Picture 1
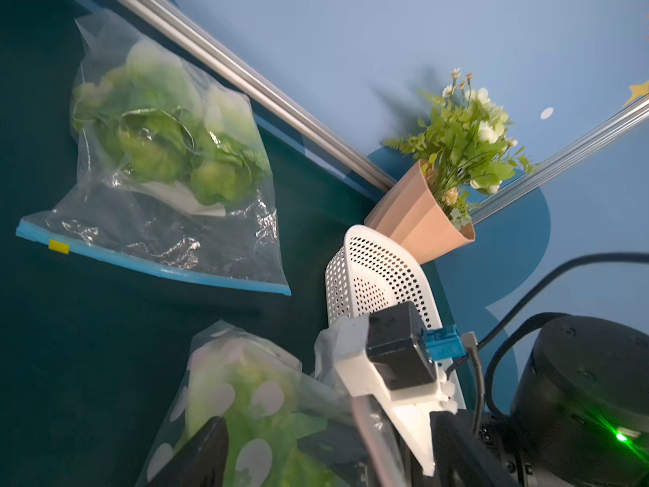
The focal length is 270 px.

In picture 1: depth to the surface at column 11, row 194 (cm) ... 25.5
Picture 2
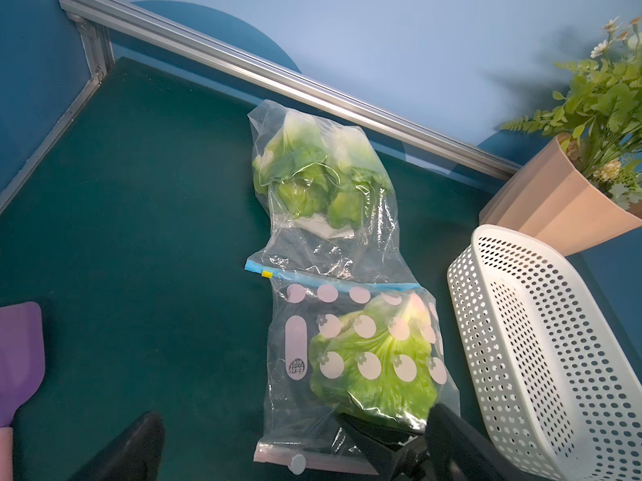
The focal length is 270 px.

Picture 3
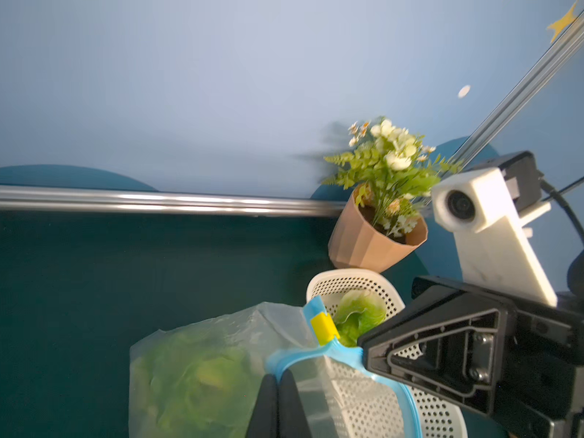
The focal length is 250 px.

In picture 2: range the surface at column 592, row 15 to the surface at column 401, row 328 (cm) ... 54.4
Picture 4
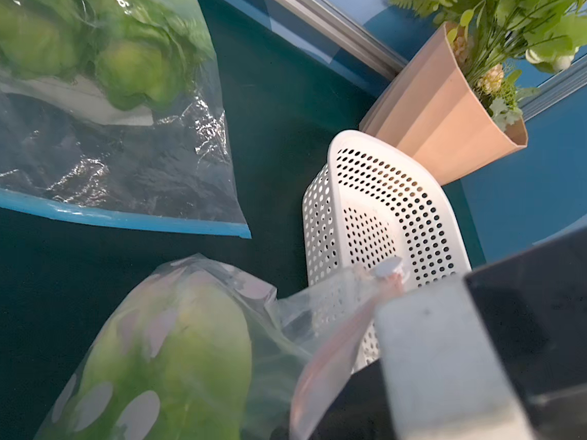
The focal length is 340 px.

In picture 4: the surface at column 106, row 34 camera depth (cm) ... 25.9
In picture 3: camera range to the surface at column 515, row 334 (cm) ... 14.2
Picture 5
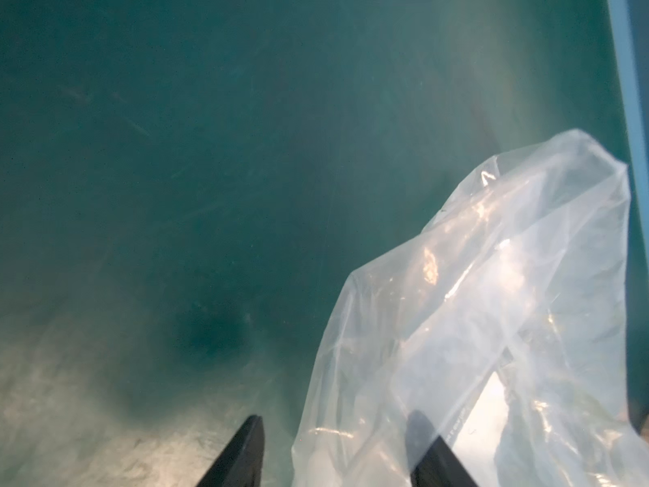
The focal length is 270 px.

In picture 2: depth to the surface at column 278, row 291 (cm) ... 32.5
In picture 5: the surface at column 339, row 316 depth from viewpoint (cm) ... 13.8
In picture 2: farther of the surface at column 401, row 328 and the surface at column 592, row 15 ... surface at column 592, row 15
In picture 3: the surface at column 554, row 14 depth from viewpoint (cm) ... 52.2
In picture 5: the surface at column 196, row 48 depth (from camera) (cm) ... 10.9
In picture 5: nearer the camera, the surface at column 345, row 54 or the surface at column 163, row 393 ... surface at column 163, row 393
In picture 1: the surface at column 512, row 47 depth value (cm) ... 50.7
